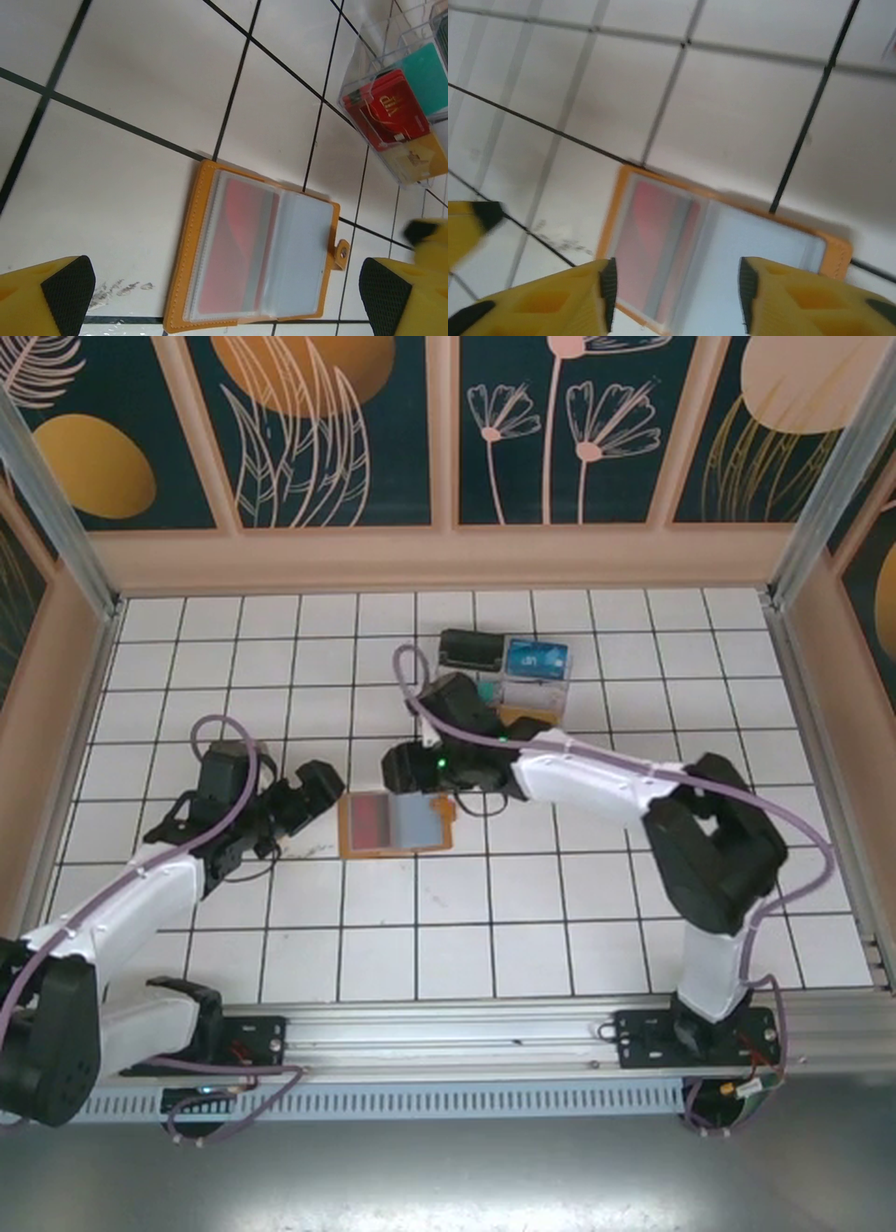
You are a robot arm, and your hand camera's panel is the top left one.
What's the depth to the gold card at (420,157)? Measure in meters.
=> 0.325 m.
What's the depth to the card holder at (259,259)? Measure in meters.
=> 0.197 m.
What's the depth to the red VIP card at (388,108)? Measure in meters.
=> 0.273 m.
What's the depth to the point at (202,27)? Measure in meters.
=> 0.179 m.
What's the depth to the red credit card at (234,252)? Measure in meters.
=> 0.183 m.
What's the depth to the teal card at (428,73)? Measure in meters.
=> 0.255 m.
